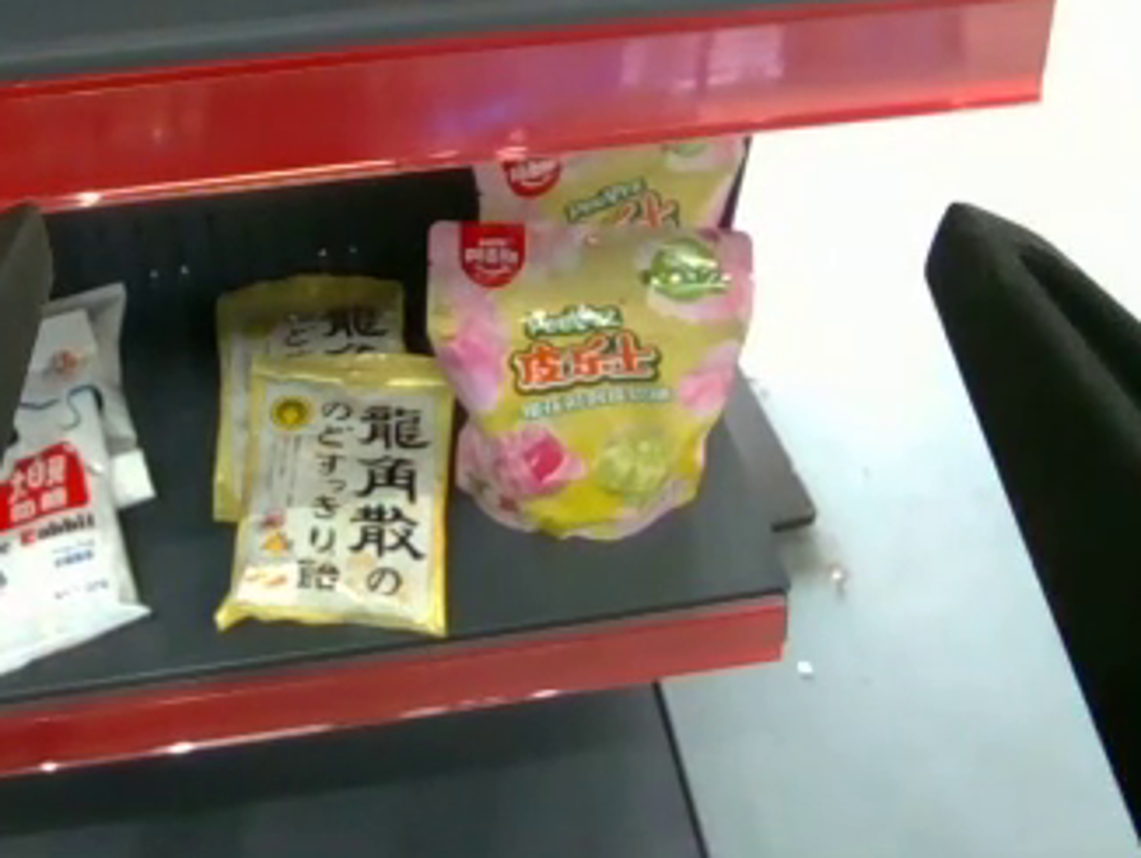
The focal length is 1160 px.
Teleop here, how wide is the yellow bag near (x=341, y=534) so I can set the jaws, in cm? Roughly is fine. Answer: 12 centimeters.
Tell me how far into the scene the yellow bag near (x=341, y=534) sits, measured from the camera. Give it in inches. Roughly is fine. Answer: 27 inches.
